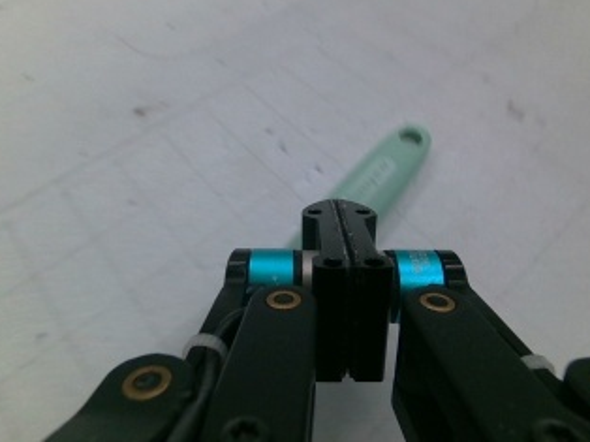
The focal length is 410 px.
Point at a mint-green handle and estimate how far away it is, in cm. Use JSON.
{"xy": [372, 185], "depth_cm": 13.5}
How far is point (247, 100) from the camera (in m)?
0.162
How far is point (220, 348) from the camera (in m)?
0.063
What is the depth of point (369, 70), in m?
0.171
